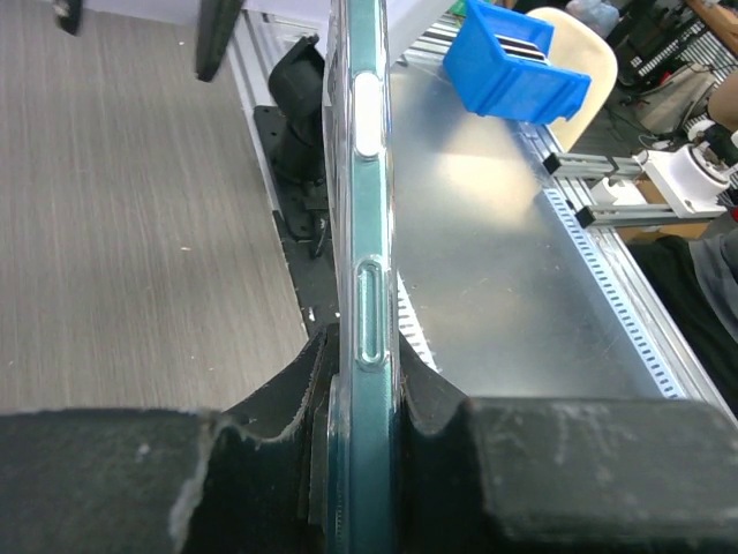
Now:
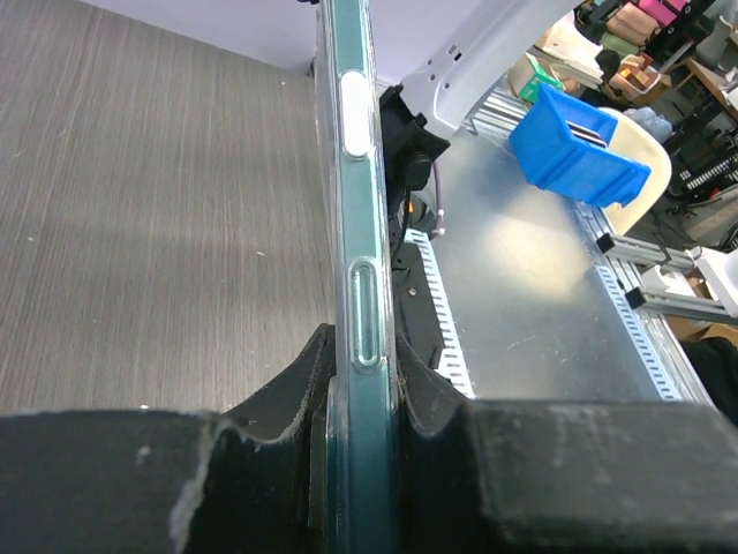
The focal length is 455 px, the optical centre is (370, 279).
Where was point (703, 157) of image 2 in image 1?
[653, 40]
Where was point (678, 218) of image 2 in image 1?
[632, 109]
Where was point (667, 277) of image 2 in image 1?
[616, 187]
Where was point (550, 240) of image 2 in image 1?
[495, 171]
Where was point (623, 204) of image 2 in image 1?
[567, 118]
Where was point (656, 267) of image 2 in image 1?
[604, 179]
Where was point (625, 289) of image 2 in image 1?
[575, 208]
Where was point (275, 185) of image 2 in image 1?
[189, 167]
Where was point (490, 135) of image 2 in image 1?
[422, 63]
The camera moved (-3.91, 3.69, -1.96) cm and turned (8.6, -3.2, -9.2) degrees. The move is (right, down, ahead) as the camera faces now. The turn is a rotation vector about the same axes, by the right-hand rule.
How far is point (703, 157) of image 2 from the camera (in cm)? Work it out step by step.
Match in image 1: (653, 40)
Lens distortion: small
Corrected for the turn = (653, 40) rotated by (-8.6, 3.2, 9.2) degrees = (701, 162)
Disparity in y = 162 - 157 = 5 px, too small to triangulate
Depth by eye: about 328.4 cm
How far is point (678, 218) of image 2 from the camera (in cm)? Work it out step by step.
Match in image 1: (632, 109)
Lens distortion: small
Corrected for the turn = (632, 109) rotated by (-8.6, 3.2, 9.2) degrees = (675, 224)
Disparity in y = 224 - 218 = 6 px, too small to triangulate
Depth by eye: about 336.9 cm
